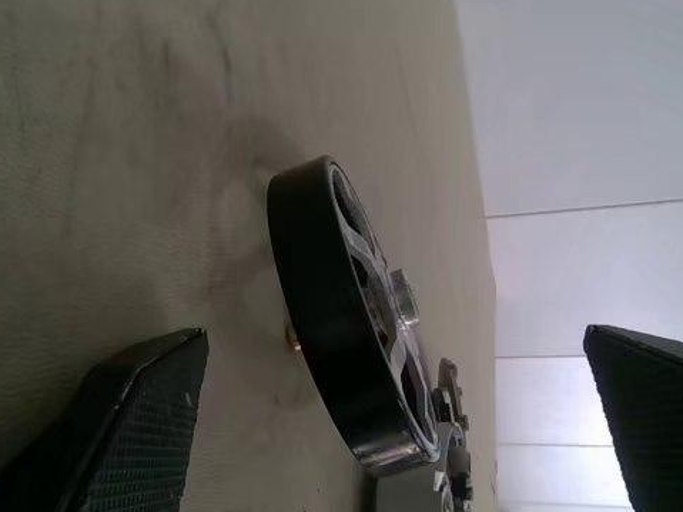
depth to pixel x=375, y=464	0.13 metres
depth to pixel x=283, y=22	0.17 metres
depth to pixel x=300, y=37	0.18 metres
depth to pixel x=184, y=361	0.09 metres
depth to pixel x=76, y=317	0.08 metres
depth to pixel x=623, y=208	0.86 metres
